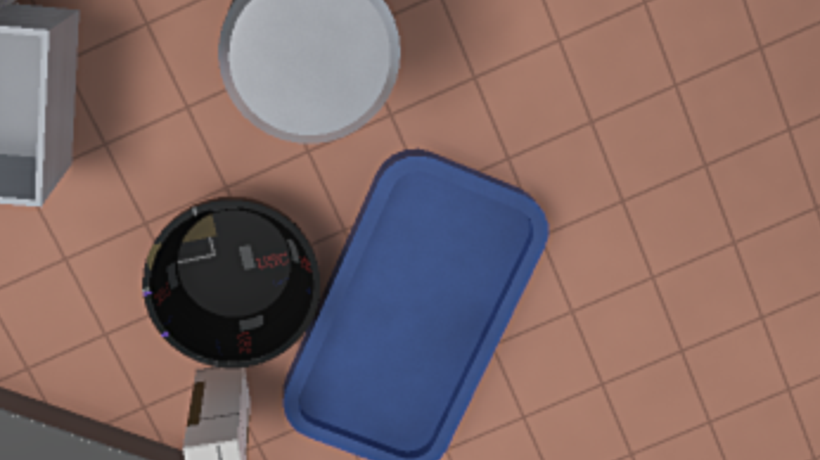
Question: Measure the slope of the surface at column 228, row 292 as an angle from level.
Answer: Approx. 0°.

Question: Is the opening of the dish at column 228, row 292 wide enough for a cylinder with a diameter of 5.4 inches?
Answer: No.

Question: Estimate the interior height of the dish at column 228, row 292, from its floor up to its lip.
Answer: Approx. 1.2 inches.

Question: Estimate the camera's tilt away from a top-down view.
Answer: Approx. 18°.

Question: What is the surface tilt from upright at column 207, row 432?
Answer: Approx. 1°.

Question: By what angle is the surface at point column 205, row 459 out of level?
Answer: Approx. 0°.

